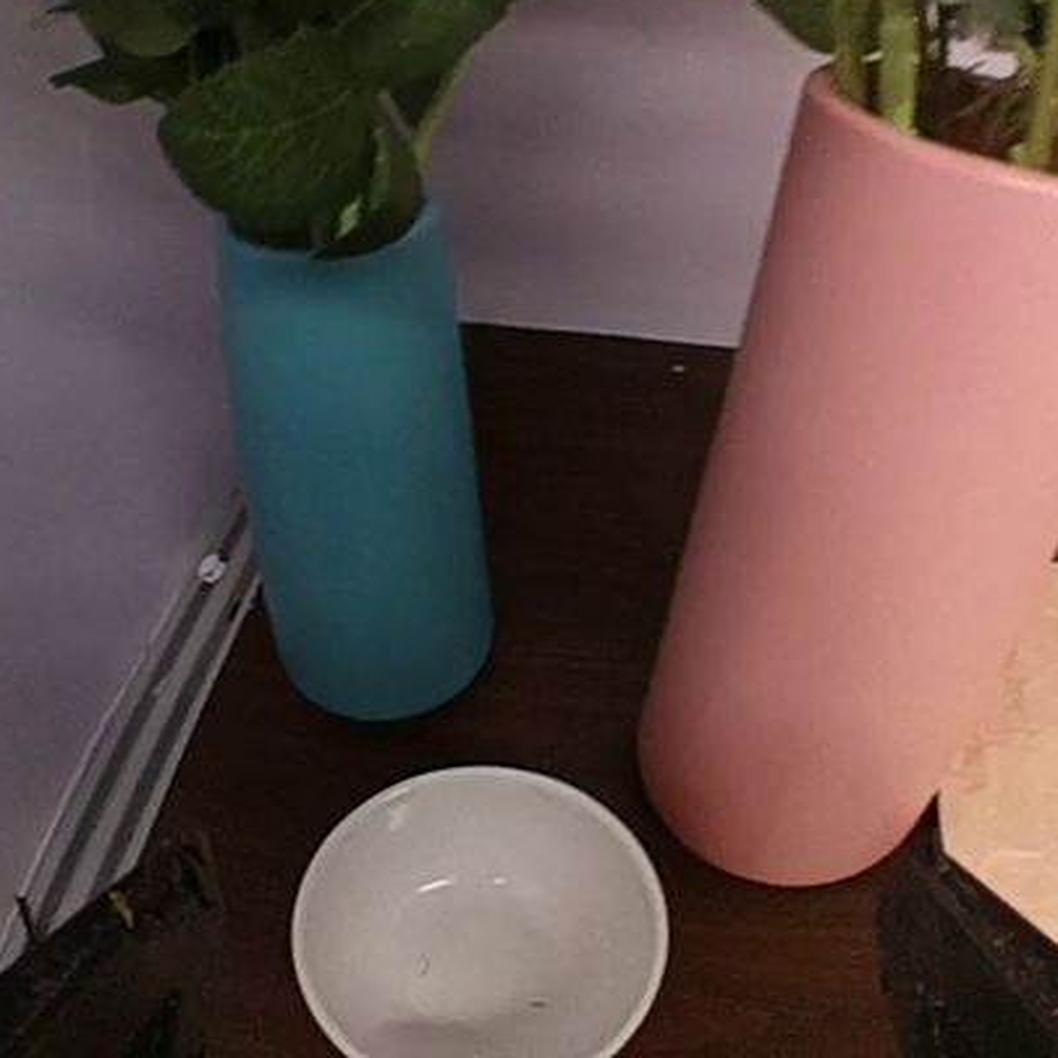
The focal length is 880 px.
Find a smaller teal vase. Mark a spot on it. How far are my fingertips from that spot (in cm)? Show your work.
Where the fingertips would meet: pixel (548, 904), depth ~ 9.3 cm
Smaller teal vase: pixel (344, 349), depth ~ 25.2 cm
Ahead = object depth - fingertip depth = 25.2 - 9.3 = 15.9 cm
Right of the fingertips ~ -5.8 cm
Down from the fingertips ~ -8.3 cm
Distance = sqrt(ahead**2 + right**2 + down**2) = sqrt(15.9**2 + (-5.8)**2 + (-8.3)**2) = 18.9 cm
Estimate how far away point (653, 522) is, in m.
0.46
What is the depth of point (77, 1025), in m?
0.06
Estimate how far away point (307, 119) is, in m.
0.14
